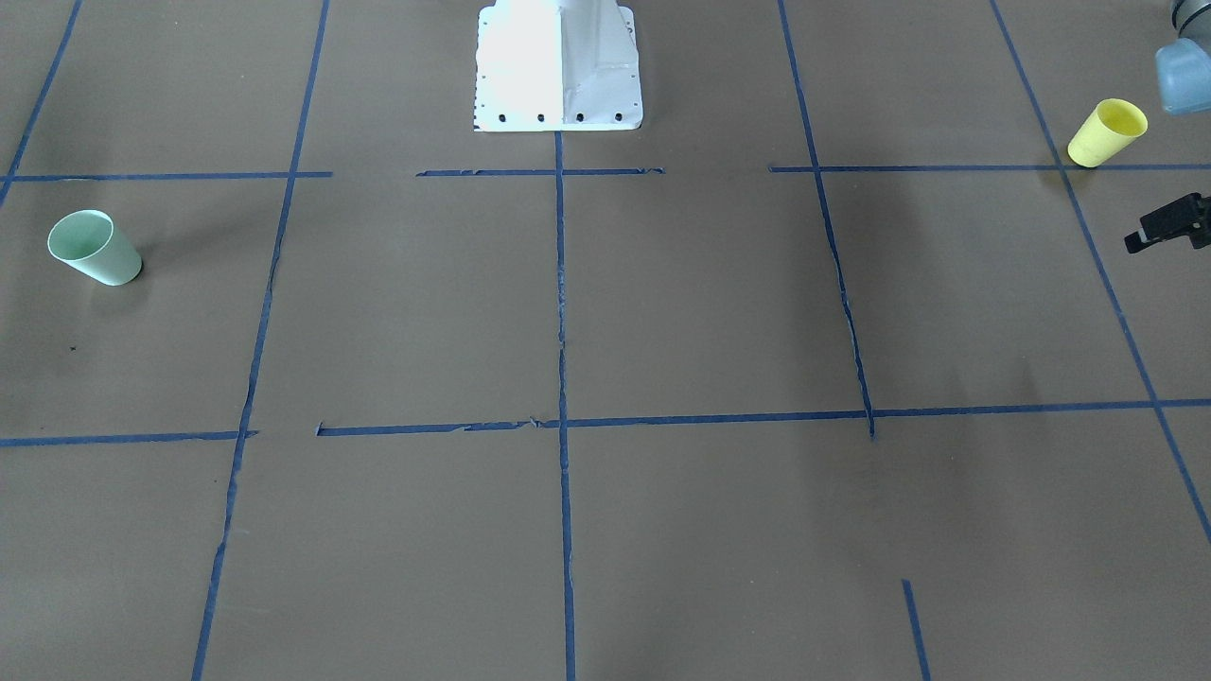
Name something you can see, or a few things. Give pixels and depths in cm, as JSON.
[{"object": "yellow plastic cup", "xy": [1114, 125], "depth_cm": 99.8}, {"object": "green plastic cup", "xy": [90, 241], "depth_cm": 86.6}]
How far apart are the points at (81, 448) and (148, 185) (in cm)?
39.6
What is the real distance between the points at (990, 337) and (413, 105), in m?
0.925
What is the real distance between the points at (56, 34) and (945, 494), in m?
1.506
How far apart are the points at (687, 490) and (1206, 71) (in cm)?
67.4
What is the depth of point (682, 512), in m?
0.794
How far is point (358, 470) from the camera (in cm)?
80.2
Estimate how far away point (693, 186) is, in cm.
100.0
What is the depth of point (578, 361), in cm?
87.3
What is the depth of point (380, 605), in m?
0.741
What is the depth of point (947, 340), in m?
0.913
